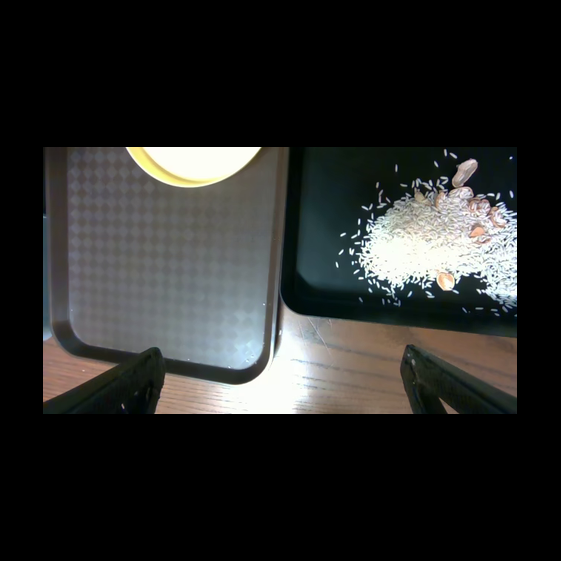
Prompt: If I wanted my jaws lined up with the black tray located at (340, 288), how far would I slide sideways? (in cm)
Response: Right: 6.6 centimetres

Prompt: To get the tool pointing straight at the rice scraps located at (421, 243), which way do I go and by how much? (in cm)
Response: Right: 14.1 centimetres, then up: 0.5 centimetres

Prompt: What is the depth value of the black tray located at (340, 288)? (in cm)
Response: 25.8 centimetres

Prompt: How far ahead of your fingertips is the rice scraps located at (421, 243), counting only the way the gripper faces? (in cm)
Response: 15.9 centimetres

